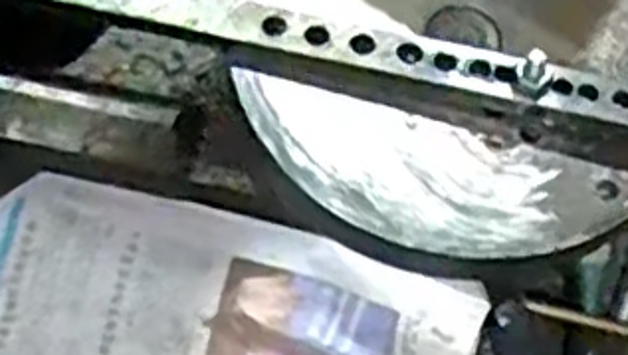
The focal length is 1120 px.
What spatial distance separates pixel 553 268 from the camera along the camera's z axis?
55.1 cm

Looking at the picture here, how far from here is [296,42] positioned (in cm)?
44.0

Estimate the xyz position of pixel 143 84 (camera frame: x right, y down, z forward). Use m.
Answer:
(-0.075, -0.041, 0.493)

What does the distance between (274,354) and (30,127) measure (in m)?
0.152

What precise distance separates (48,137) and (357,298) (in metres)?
0.161

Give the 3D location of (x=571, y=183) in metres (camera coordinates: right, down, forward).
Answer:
(0.099, 0.002, 0.438)

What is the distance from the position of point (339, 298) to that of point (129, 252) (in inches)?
3.92

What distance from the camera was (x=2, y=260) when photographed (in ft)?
1.724

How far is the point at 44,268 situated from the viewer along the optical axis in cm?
52.5

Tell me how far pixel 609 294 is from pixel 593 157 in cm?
14.3

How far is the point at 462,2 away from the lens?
466 millimetres

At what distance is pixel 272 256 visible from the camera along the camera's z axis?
52.4cm

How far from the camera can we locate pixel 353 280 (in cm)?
52.3

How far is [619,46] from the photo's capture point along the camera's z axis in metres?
0.466

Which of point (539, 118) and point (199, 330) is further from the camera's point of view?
point (199, 330)

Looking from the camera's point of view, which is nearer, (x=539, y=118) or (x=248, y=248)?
(x=539, y=118)

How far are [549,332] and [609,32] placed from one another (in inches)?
6.00

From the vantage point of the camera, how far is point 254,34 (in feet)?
1.440

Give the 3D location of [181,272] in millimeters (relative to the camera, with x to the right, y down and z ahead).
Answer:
(-62, 44, 520)

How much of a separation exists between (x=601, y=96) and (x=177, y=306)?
20.9cm
